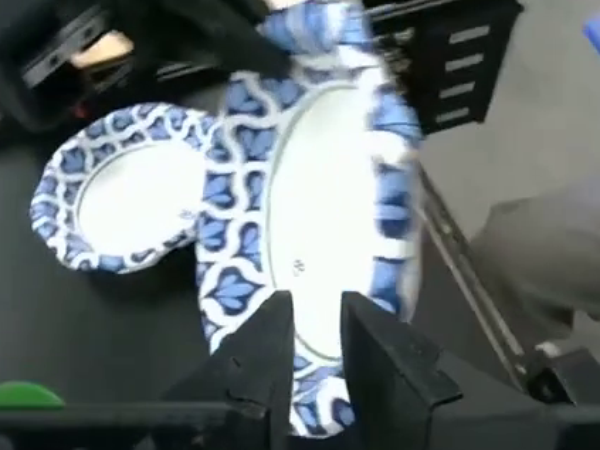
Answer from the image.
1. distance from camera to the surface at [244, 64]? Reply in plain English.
20.7 centimetres or so.
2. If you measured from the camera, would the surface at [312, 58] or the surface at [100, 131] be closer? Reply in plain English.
The surface at [312, 58], I think.
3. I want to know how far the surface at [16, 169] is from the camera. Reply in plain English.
Around 47.5 centimetres.
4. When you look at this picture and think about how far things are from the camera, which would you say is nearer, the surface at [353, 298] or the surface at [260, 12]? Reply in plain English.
Closer: the surface at [353, 298]
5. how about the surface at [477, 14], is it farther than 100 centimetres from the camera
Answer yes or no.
No.
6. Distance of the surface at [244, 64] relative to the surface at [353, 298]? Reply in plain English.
It's about 14.3 centimetres.
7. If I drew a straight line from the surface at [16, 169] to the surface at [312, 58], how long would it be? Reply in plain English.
Around 41.5 centimetres, point to point.
